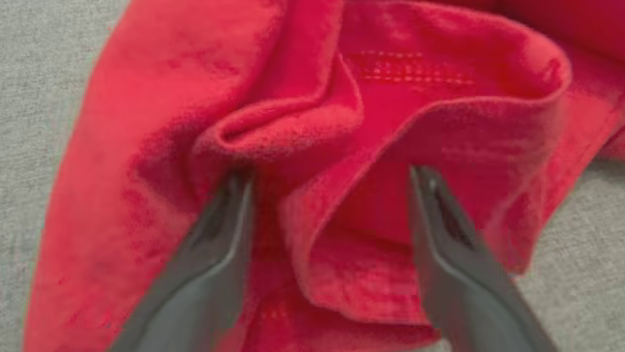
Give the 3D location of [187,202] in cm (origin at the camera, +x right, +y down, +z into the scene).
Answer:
(-2.3, 0.5, 9.5)

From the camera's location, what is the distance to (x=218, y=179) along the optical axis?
0.311 ft

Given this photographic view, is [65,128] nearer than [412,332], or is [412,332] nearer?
[412,332]

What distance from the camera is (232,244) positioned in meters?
0.082

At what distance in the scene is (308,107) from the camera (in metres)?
0.093

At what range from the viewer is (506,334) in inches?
2.75

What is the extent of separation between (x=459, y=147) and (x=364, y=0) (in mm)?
37

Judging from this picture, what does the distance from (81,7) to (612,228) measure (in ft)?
0.726

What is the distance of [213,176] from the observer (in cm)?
9.5

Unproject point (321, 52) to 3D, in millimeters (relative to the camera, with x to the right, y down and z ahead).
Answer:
(2, -23, 92)

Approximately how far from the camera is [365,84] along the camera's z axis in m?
0.105

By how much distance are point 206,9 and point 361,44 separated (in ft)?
0.114

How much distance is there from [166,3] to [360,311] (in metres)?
0.077

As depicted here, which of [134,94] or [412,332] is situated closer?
[134,94]

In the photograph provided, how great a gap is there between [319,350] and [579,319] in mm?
71

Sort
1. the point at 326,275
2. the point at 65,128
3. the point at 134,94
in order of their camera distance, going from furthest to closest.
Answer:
the point at 65,128 > the point at 326,275 > the point at 134,94

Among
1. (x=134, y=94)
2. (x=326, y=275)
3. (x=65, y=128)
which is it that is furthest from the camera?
(x=65, y=128)

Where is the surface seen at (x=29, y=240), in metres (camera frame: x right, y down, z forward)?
(-0.082, 0.019, 0.145)

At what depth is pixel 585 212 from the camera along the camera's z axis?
152 mm

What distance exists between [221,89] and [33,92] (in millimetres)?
128

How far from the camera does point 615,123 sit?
14.2 cm

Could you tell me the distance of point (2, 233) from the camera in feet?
0.480

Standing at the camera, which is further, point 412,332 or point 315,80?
point 412,332
